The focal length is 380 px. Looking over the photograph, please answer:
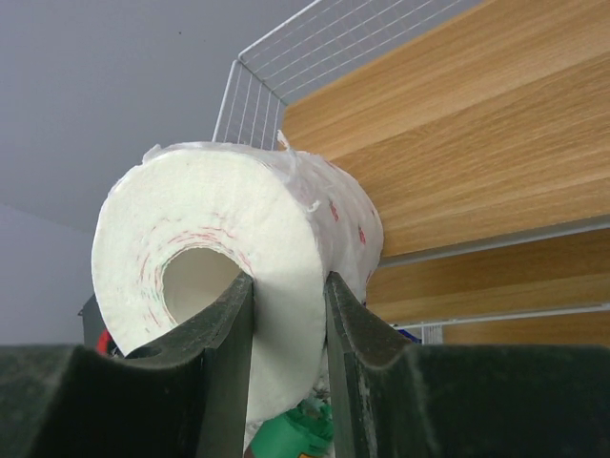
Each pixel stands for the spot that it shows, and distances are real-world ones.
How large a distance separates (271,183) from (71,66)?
1.766 ft

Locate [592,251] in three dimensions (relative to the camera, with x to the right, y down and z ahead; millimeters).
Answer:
(234, 17, 304)

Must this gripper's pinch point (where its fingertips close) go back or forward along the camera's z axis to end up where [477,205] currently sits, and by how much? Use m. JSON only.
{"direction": "forward", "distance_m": 0.058}

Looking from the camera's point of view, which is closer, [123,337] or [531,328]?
[123,337]

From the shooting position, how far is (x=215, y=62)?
512 millimetres

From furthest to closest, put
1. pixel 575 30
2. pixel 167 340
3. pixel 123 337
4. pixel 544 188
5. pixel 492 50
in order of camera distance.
1. pixel 492 50
2. pixel 575 30
3. pixel 544 188
4. pixel 123 337
5. pixel 167 340

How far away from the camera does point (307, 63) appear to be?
0.344m

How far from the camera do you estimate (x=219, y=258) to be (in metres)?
0.160

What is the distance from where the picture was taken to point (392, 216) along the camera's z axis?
242 mm

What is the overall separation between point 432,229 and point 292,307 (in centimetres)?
11.9

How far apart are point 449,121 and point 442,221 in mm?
72

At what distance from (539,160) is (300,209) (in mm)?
146

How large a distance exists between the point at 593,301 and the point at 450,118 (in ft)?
0.621

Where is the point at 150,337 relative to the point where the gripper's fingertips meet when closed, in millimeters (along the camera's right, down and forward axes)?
(-59, 24, 5)

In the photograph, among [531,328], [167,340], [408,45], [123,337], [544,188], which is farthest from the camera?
[531,328]

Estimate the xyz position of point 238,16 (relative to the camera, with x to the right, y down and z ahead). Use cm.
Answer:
(-8.5, -26.4, 45.8)

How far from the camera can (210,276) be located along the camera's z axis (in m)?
0.162

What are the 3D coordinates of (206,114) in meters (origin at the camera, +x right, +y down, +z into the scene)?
(-0.159, -0.183, 0.585)

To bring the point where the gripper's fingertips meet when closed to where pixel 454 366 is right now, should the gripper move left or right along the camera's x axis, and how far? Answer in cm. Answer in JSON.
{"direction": "right", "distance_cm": 1.9}

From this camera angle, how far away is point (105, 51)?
0.494 metres

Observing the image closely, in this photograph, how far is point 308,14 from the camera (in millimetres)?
301

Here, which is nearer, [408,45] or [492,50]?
[492,50]

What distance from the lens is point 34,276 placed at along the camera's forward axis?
75.0cm

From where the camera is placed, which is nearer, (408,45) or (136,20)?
(408,45)

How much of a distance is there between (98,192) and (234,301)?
752 millimetres

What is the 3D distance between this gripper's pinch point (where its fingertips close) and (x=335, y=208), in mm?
35

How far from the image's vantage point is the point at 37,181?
2.324 feet
